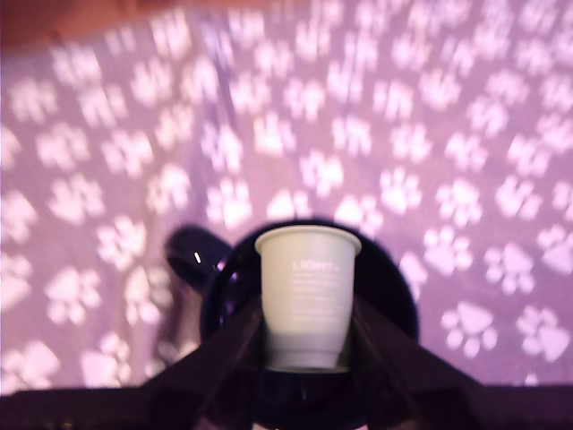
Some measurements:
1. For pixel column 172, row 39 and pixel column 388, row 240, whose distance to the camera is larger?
I'd go with pixel column 172, row 39.
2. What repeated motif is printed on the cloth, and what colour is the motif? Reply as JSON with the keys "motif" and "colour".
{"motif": "paw prints", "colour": "white"}
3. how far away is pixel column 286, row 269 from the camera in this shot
Depth: 11.5 centimeters.
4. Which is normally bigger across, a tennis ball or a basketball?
A basketball
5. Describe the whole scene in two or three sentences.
A small pale container with a rim, resembling a coffee capsule, is in front of the camera between the dark jaws of a gripper. Behind it is a dark mug with its handle to the left, on a patterned cloth.
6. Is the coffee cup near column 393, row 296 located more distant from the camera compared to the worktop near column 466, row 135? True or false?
False.
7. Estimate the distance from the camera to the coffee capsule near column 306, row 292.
I'd say 11.2 centimeters.
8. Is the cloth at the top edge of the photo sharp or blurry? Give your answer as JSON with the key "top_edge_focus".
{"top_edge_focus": "blurry"}
